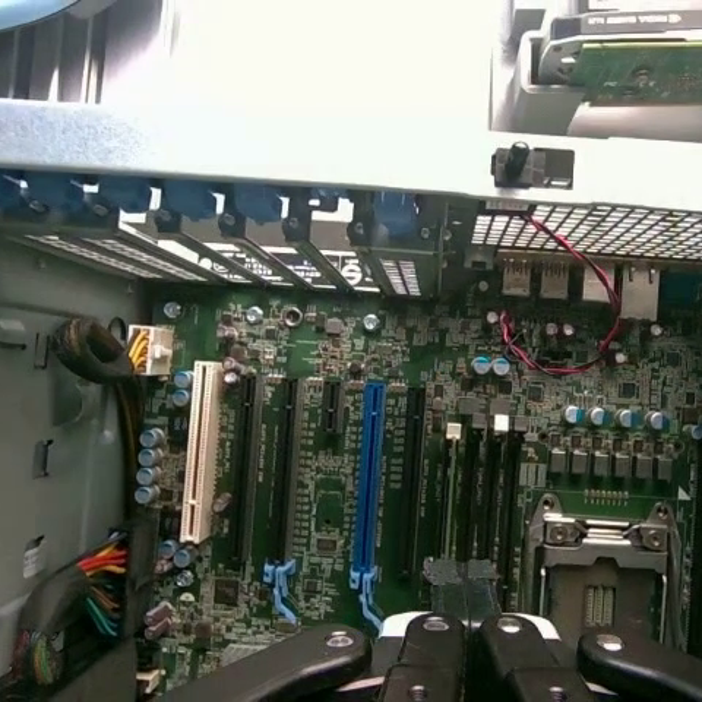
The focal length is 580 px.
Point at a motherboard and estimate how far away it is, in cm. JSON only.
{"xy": [350, 452], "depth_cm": 28.6}
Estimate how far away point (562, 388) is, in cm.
28.5
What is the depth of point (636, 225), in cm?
20.5
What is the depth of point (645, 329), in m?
0.285
